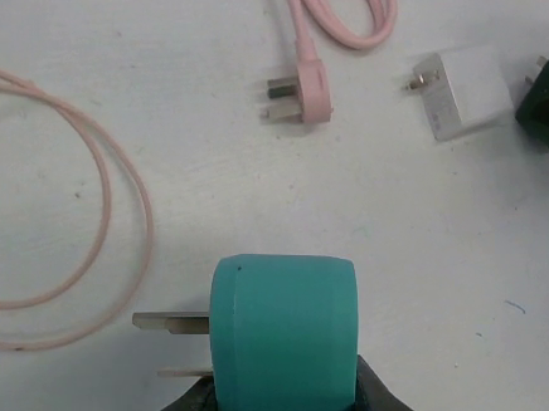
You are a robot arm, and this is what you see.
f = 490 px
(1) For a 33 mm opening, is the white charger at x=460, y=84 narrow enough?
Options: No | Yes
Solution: No
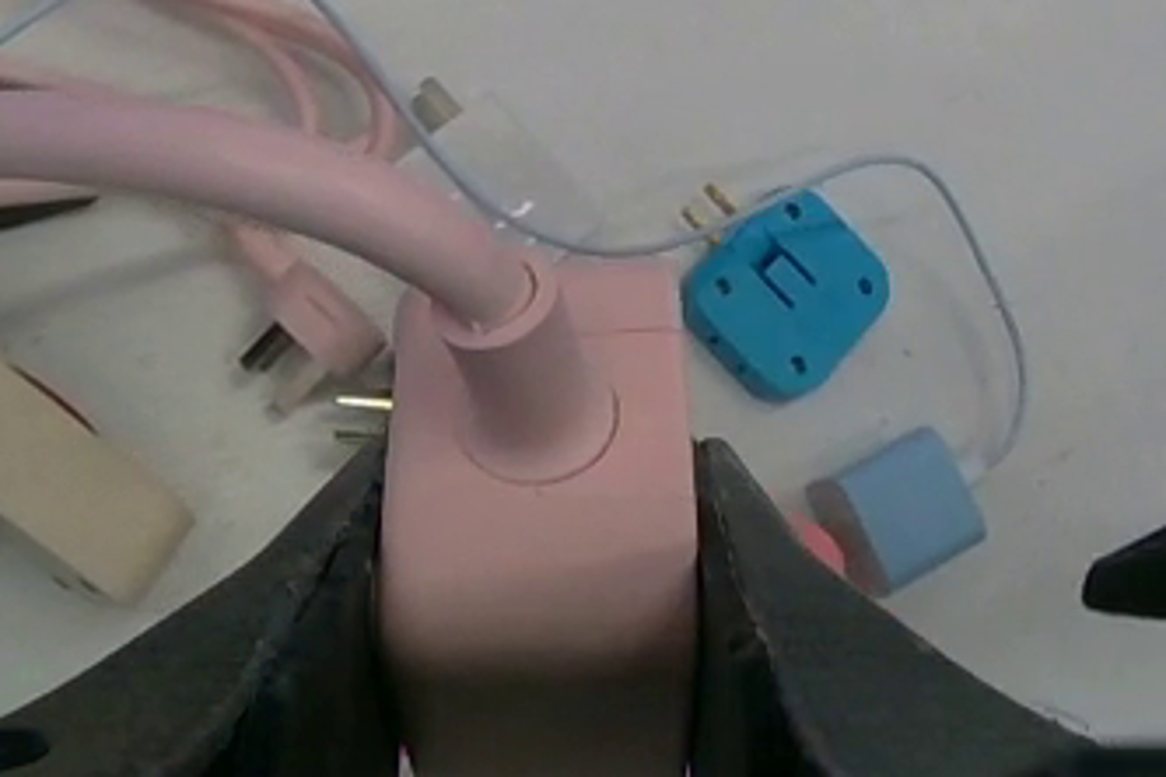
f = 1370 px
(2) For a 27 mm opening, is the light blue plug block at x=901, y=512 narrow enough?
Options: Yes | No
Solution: No
